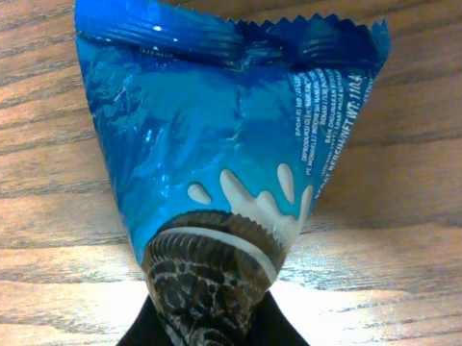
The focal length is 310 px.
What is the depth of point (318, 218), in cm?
9.2
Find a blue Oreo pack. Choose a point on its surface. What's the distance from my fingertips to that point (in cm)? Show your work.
Where the fingertips would meet: at (199, 286), depth ≈ 9.5 cm
Blue Oreo pack: at (232, 96), depth ≈ 6.7 cm
Forward = object depth - fingertip depth = 6.7 - 9.5 = -2.8 cm
Right of the fingertips ≈ 0.7 cm
Down from the fingertips ≈ -5.1 cm
Straight-line distance = √(forward² + right² + down²) = √((-2.8)² + 0.7² + (-5.1)²) = 5.9 cm
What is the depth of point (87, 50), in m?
0.076
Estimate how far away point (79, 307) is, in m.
0.107
